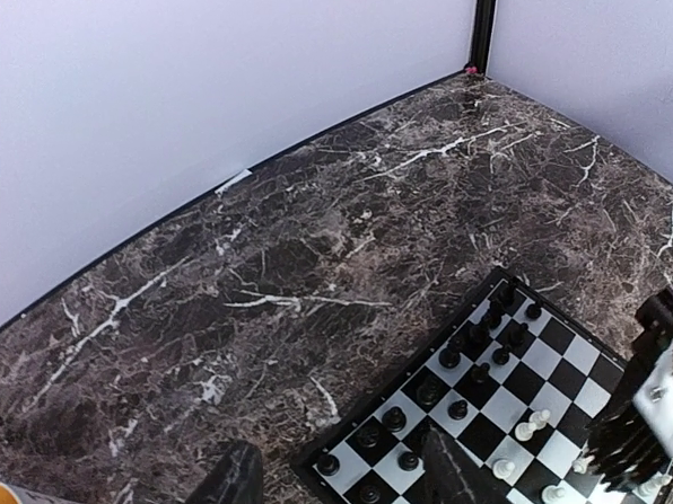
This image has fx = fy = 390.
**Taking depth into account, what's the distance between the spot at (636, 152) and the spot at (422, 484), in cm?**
68.9 cm

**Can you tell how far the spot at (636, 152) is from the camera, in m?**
0.562 m

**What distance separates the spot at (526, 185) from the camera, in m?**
0.480 m

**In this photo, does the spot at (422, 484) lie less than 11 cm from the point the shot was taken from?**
no

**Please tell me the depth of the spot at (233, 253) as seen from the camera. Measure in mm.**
437 mm

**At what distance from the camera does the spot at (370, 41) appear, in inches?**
22.1 in

